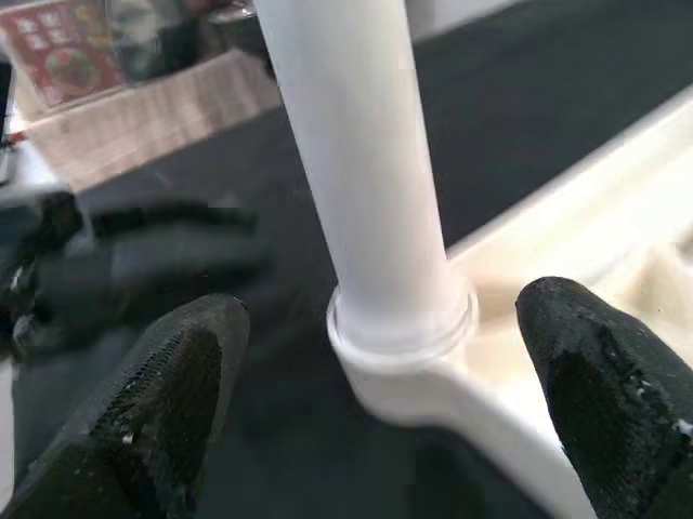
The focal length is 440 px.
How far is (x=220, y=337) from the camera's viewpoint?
0.282ft

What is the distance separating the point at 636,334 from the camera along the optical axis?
7.0 cm

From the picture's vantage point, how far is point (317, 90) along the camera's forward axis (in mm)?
122

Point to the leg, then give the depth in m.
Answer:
[357,142], 0.127 m

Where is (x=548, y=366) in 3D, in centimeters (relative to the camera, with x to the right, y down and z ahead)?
(3.9, 2.2, 8.4)

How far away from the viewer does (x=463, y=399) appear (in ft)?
0.506

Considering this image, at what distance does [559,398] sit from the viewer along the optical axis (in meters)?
0.081

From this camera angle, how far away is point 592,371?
0.232ft

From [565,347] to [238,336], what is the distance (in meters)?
0.066

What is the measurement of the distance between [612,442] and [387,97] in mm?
97

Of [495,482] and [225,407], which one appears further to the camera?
[495,482]

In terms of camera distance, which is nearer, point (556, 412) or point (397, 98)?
point (556, 412)

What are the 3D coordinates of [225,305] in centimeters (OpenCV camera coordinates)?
(-2.6, 1.1, 9.4)

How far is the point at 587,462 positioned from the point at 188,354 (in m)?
0.070

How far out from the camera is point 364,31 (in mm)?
115

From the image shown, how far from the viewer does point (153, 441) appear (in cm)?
6.4
